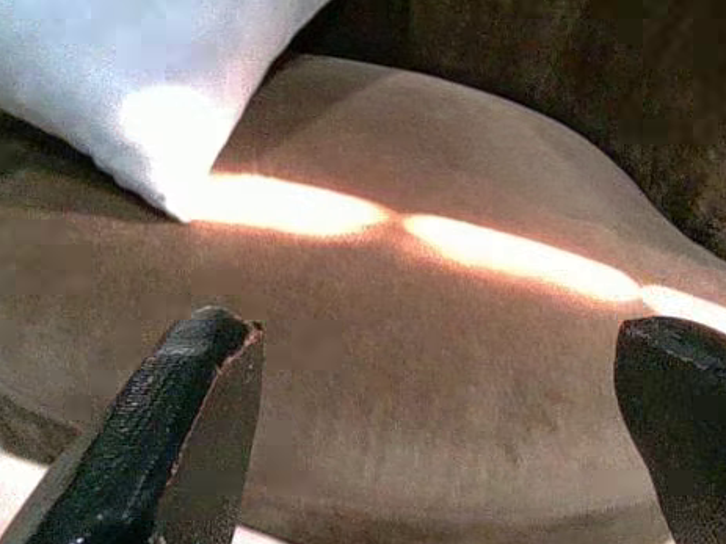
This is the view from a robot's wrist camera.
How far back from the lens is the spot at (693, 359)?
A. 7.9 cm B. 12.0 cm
A. 7.9 cm
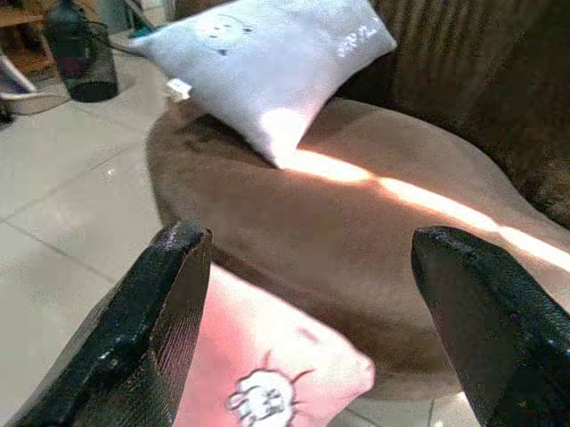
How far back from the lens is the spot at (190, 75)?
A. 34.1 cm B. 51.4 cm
B. 51.4 cm
